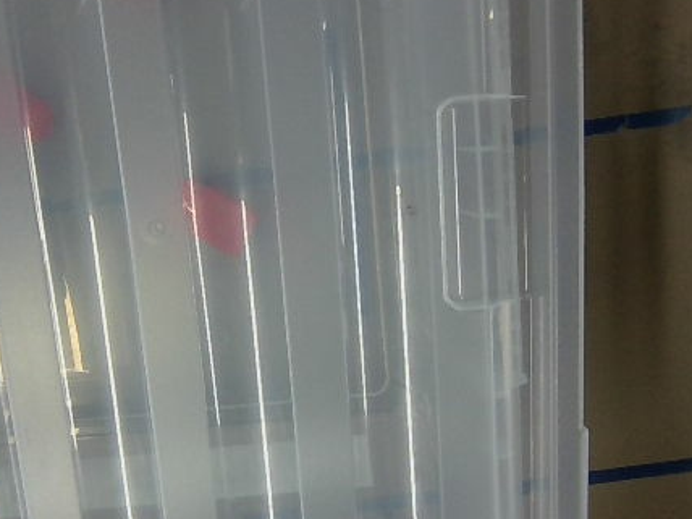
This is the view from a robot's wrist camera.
From the camera, how far is the spot at pixel (x=647, y=84)? Use centimeters. Round it. Reply in plain English. Its depth is about 48 cm.
please estimate depth for the spot at pixel (x=624, y=398)
Use centimeters. Round it. Reply in plain English. Close to 52 cm.
For this image, determine the depth of the spot at pixel (x=642, y=288). Use centimeters. Round it. Reply in plain English. Maybe 50 cm.
I want to know how far the spot at pixel (x=626, y=354) is from the camera. Use centimeters. Round it. Reply in plain English. Looks like 51 cm.
If I'm looking through this camera, how far away is the spot at pixel (x=607, y=12)? Use centimeters. Round it. Reply in plain English. Depth: 47 cm.
How far into the scene is the spot at pixel (x=655, y=448), counting from the camera? Use centimeters. Round it. Reply in plain English. Roughly 52 cm.
Range to the spot at pixel (x=691, y=481)? Use centimeters. Round it. Reply in plain English. Looks like 53 cm.
Please compute the straight-line distance between the spot at pixel (x=655, y=448) and the spot at pixel (x=624, y=398). Use centimeters. Round it. Reply in plain English. Somewhere around 4 cm.
